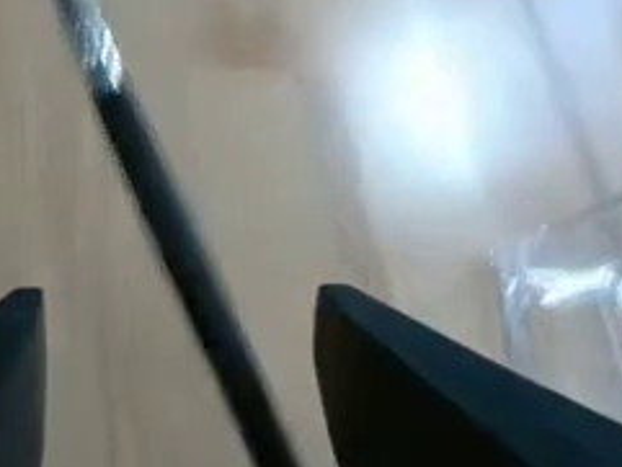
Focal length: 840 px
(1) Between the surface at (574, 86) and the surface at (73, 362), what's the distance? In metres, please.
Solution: About 0.197 metres
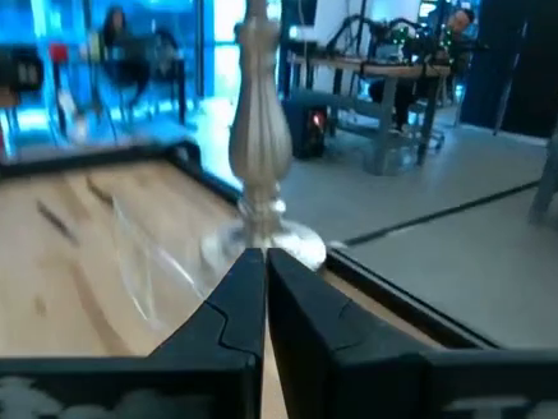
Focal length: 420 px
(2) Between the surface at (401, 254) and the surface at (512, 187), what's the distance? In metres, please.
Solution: About 1.601 metres
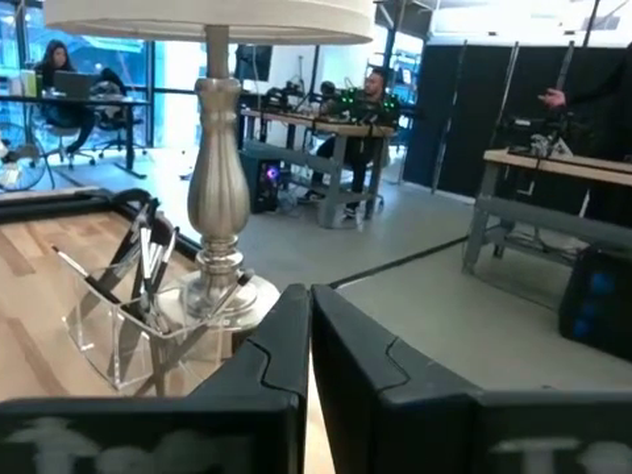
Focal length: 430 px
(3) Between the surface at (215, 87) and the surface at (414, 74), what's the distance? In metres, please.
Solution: About 5.114 metres
